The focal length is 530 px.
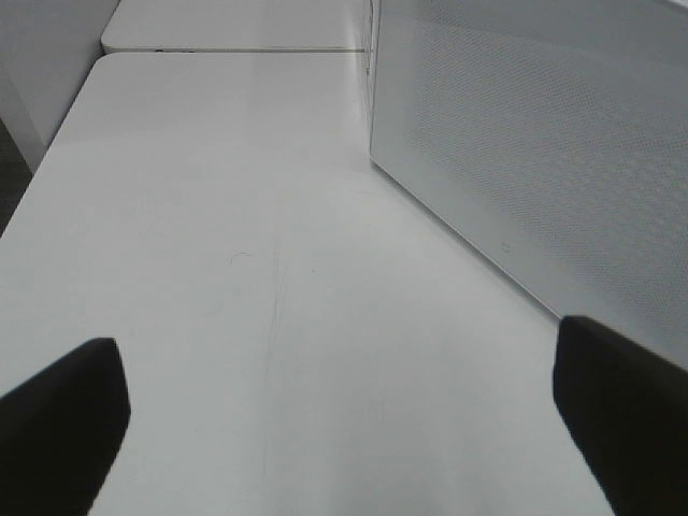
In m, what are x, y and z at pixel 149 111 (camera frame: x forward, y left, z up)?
(0.625, 0.225, 0.145)

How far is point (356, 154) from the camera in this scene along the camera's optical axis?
57.3 centimetres

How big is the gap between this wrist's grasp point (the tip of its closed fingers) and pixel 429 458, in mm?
270

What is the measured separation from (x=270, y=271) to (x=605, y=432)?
1.240 feet

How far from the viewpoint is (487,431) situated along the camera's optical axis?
0.37 meters

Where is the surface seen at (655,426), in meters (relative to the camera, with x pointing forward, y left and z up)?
(0.088, -0.051, -0.031)

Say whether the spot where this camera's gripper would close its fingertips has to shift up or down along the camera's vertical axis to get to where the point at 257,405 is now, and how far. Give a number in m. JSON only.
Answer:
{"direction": "down", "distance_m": 0.091}

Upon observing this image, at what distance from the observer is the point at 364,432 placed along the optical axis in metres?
0.37

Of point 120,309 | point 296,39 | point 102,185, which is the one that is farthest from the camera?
point 296,39

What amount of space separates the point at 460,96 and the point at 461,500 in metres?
0.28

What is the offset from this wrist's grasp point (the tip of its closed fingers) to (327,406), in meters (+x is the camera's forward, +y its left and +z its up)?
(0.260, 0.010, -0.092)

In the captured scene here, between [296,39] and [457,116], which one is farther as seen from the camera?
[296,39]

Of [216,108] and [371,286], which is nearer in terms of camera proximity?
[371,286]

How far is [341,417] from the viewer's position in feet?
1.23

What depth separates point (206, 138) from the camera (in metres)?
0.59

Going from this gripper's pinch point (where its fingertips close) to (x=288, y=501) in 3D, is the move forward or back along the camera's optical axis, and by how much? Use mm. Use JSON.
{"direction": "forward", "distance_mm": 217}

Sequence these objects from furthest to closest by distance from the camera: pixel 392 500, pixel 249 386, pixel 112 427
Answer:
pixel 249 386, pixel 392 500, pixel 112 427

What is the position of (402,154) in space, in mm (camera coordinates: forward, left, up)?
(508, -58, 77)

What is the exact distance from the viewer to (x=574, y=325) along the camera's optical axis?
113 mm

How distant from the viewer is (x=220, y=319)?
1.410 ft

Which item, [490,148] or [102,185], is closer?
[490,148]

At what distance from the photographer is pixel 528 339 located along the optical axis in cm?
41.9

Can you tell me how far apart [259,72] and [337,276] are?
1.139ft

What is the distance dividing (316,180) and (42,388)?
0.46m

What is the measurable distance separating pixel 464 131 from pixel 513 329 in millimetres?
163

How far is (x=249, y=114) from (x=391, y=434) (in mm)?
404

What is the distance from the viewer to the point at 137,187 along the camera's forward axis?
1.759 ft
